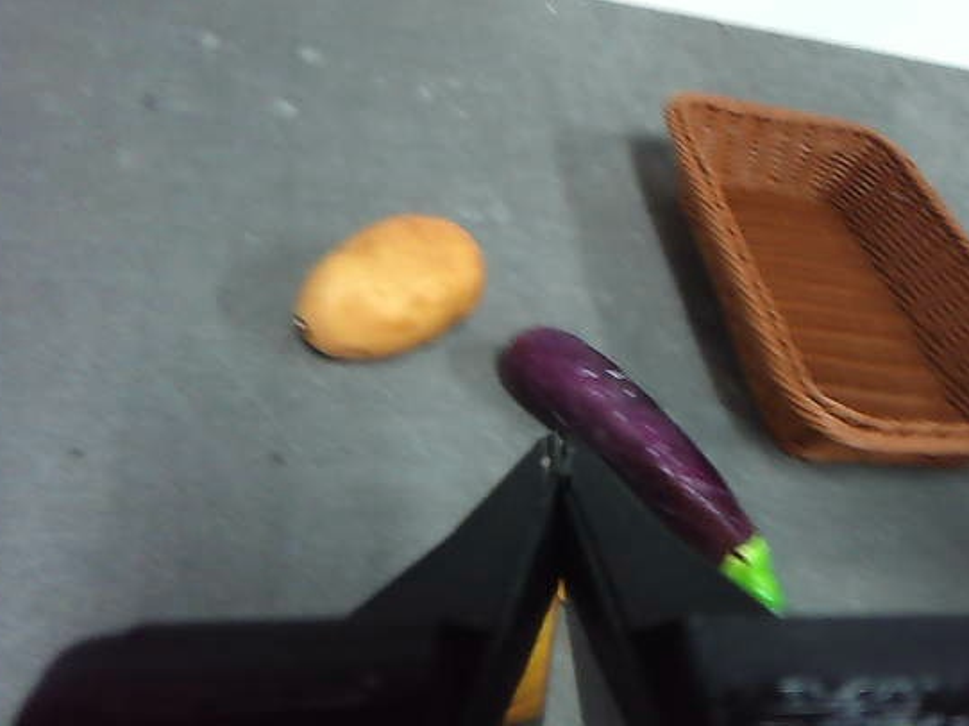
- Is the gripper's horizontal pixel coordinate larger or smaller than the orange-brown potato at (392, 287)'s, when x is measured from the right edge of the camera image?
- Smaller.
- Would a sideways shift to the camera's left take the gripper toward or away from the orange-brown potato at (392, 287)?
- Toward.
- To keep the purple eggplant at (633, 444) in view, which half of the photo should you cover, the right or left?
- Left.
